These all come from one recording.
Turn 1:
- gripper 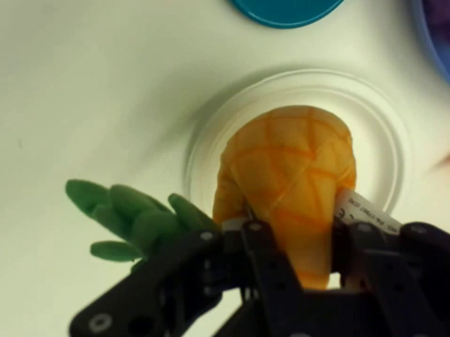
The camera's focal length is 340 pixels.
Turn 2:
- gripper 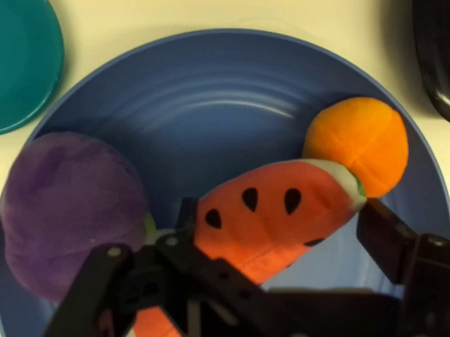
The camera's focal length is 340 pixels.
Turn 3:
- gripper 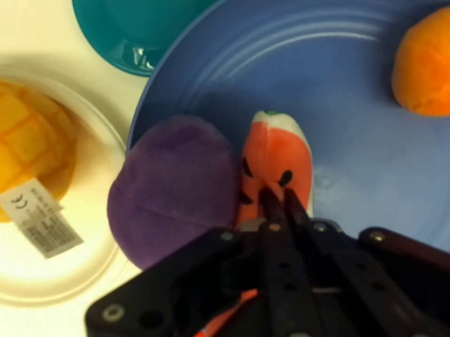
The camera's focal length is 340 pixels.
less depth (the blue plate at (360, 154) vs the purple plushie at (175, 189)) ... The purple plushie
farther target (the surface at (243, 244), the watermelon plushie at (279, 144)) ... The watermelon plushie at (279, 144)
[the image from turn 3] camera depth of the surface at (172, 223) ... 6.2 inches
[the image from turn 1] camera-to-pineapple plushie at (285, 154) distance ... 5.6 inches
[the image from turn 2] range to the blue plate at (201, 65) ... 7.9 inches
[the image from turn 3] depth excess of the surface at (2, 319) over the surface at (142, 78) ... 1.5 inches
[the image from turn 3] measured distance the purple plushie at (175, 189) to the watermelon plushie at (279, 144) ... 2.1 inches
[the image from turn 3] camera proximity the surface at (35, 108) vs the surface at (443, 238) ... The surface at (35, 108)
